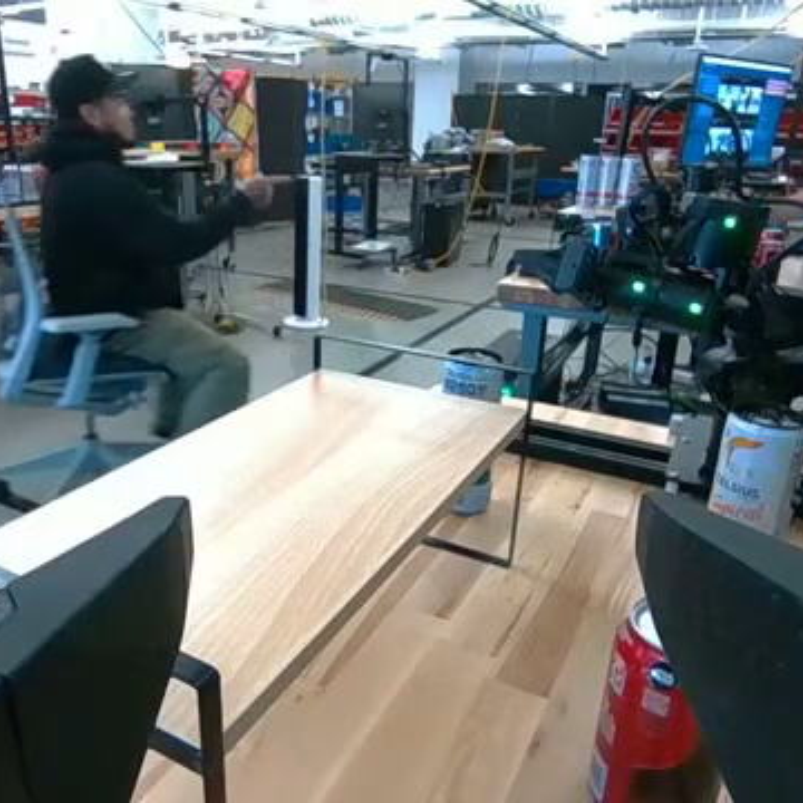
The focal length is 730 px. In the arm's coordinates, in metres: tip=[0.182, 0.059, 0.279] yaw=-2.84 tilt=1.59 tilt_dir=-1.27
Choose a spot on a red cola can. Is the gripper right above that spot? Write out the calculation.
Red cola can: at (652, 768)
Going straight down, the gripper lands: below the image
Offset right in the image ≈ 0.152 m
Offset up in the image ≈ 0.187 m
Image right, in the arm's axes = (cos(yaw), sin(yaw)) = (cos(-2.84), sin(-2.84)) = (-0.955, -0.297)
Image up, in the arm's axes = (-sin(yaw), cos(yaw)) = (0.297, -0.955)
Move = offset right * image right + offset up * image up = 0.152 * (-0.955, -0.297) + 0.187 * (0.297, -0.955) = (-0.090, -0.224) m
New position = tip + move = (0.182, 0.059) + (-0.090, -0.224) = (0.092, -0.165) m
Length of the move = sqrt((-0.090)^2 + (-0.224)^2) = 0.241 m
Lined up (within 0.02 m)? 0.241 >= 0.02, so no
